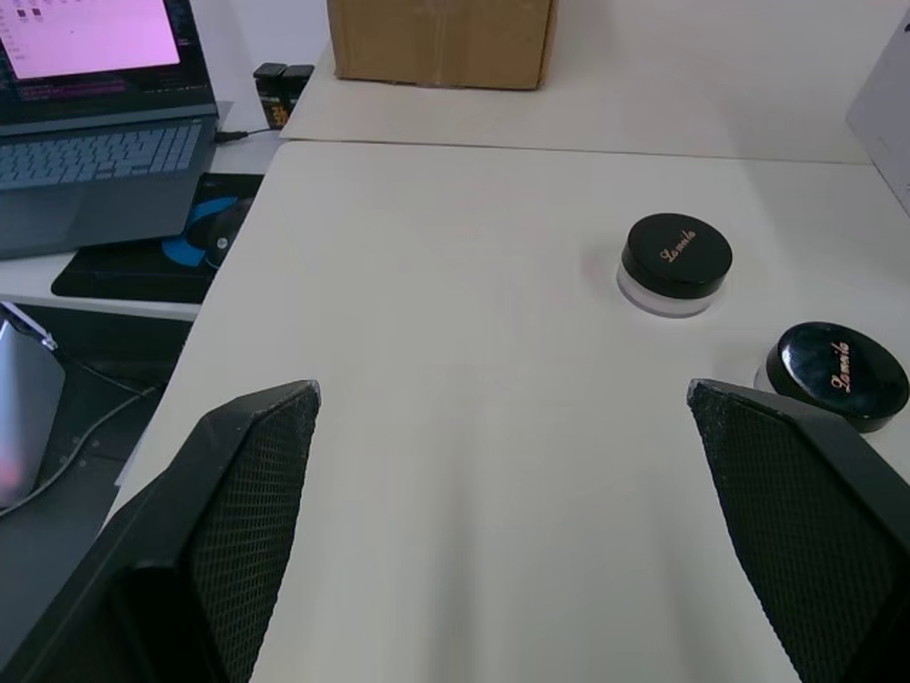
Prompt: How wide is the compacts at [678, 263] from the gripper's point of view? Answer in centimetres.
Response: 5.0 cm

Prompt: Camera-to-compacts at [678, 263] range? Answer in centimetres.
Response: 27.2 cm

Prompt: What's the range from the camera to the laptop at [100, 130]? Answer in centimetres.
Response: 68.5 cm

